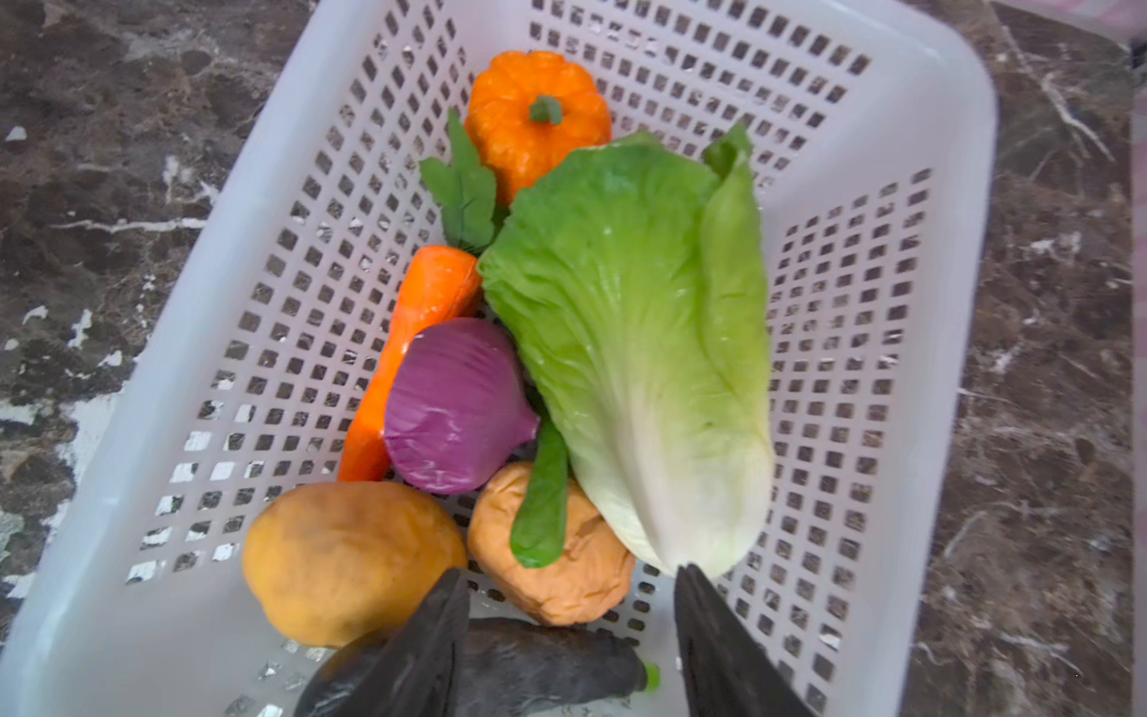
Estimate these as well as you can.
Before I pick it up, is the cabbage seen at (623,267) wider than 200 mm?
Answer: no
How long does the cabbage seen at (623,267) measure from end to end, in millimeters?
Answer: 159 mm
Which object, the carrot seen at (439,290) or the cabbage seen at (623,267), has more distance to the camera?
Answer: the carrot
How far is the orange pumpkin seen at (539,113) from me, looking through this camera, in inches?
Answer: 7.8 in
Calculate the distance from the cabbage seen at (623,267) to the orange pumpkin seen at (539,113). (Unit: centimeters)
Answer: 10.2 cm
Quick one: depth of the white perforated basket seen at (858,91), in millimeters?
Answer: 192 mm
